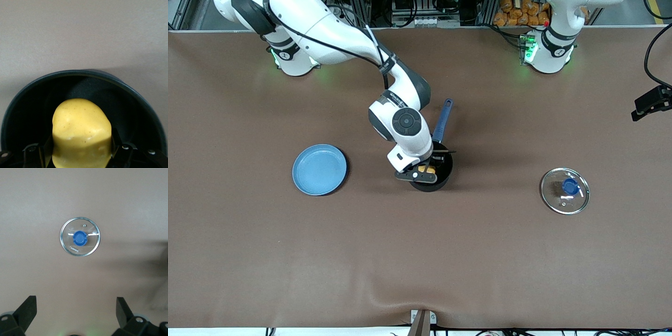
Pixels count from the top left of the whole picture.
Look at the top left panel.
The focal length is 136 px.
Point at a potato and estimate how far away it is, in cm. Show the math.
Pixel: (82, 131)
Opposite edges: (52, 133), (110, 133)
Size in the image = 110 - 52 = 58 px
Real size: about 6.2 cm
Depth = focal length * real size / size in the image = 136 * 6.2 / 58 = 14.5 cm
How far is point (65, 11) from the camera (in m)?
0.193
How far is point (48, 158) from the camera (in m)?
0.126
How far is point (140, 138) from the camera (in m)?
0.182
